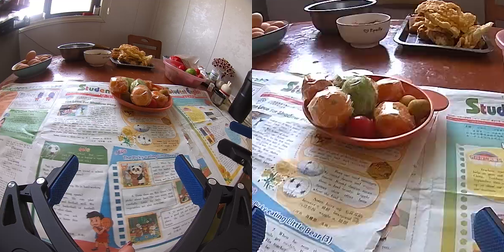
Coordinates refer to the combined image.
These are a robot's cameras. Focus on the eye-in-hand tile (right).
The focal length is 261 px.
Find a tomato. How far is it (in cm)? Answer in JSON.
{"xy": [360, 127], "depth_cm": 26.0}
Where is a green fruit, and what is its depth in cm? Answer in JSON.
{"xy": [360, 94], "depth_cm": 27.7}
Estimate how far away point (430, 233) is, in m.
0.191
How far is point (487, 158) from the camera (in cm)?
25.1
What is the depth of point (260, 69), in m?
0.479
